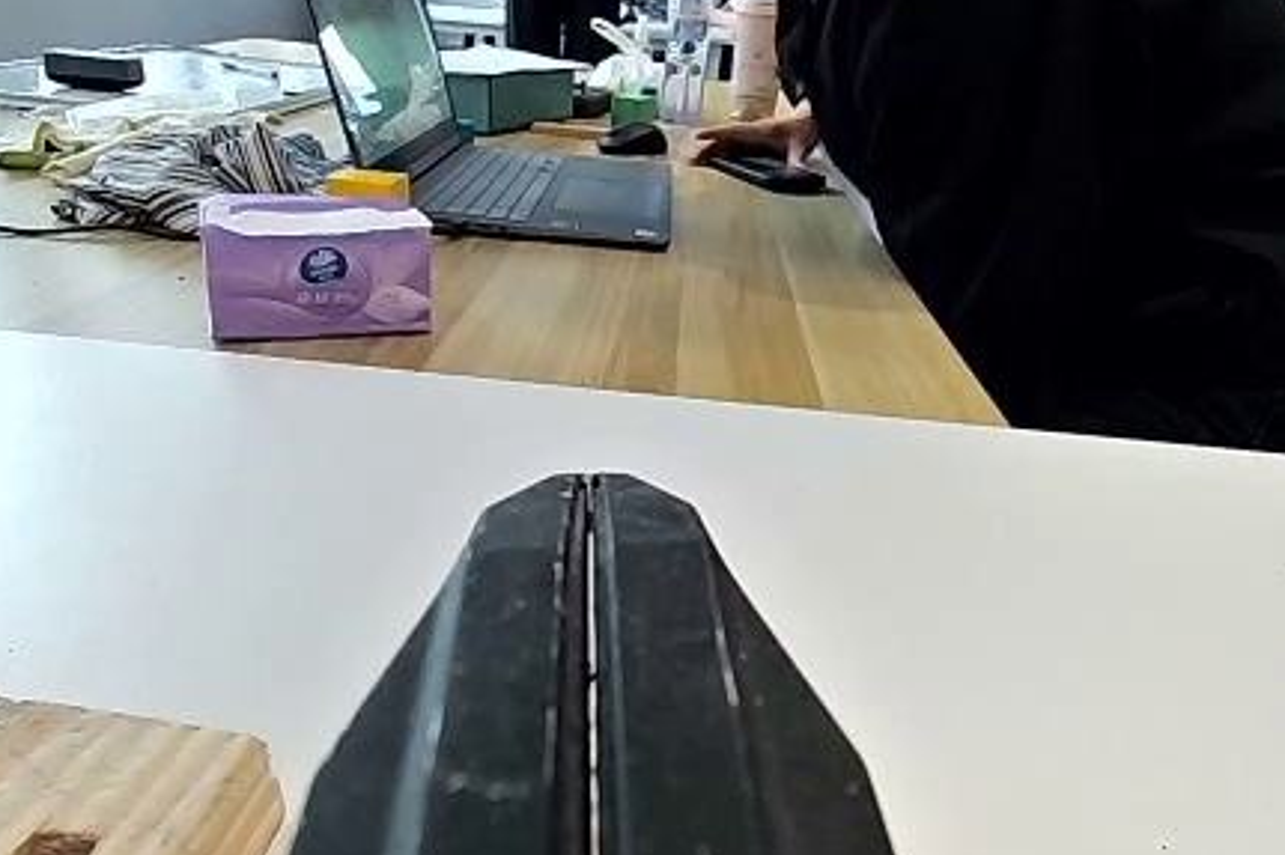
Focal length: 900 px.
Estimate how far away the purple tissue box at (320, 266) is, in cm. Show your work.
Physical size ≈ 11.9 cm
Opposite edges: (207, 266), (427, 266)
Size in the image = 427 - 207 = 220 px
Depth = focal length · physical size / size in the image = 900 · 11.9 / 220 = 48.7 cm
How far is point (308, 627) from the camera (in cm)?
27.9
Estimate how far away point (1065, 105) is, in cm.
61.5
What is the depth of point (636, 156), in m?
1.119
